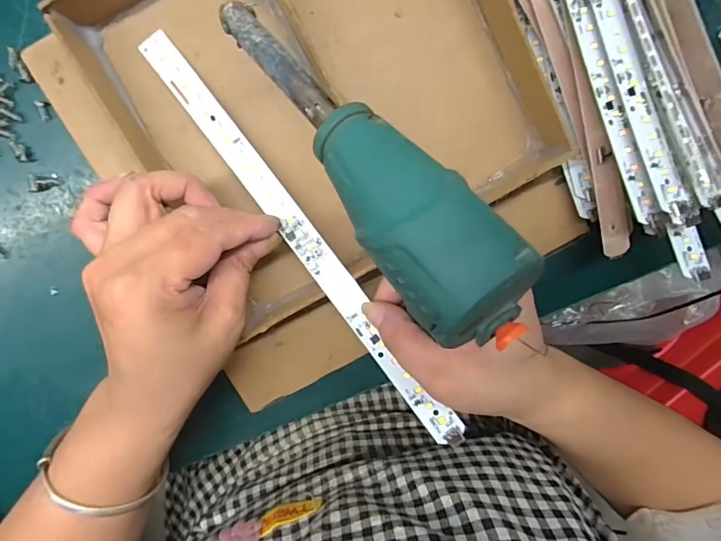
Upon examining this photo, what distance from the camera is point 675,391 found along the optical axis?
2.007 feet

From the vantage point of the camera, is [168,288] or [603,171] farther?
[603,171]

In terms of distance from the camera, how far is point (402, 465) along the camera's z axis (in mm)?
251

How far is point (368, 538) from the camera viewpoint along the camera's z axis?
203 mm

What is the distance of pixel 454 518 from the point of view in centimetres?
21.3

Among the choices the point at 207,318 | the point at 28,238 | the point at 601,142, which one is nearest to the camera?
the point at 207,318

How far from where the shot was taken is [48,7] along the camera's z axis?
22.3 centimetres

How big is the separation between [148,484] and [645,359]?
0.692 meters

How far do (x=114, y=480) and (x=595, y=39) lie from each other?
13.81 inches

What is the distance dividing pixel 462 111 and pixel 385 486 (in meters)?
0.229

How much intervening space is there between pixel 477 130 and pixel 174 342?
0.704 ft

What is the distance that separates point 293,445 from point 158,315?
17.7 centimetres

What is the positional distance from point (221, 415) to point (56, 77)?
229 millimetres

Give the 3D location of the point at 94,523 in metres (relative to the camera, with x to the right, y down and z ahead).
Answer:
(-0.144, 0.137, 0.236)

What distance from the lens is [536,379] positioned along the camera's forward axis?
0.703 feet

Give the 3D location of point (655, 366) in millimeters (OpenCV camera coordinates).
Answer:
(443, 144, 654)

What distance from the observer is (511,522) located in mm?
207

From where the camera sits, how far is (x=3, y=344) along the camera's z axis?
28.1cm

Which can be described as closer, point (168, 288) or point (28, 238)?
point (168, 288)

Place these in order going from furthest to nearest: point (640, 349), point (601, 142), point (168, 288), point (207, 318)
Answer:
point (640, 349), point (601, 142), point (207, 318), point (168, 288)

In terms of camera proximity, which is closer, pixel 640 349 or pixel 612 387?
pixel 612 387

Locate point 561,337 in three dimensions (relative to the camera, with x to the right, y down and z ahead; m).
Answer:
(0.350, 0.118, 0.762)

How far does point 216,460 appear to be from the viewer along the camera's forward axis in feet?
1.141
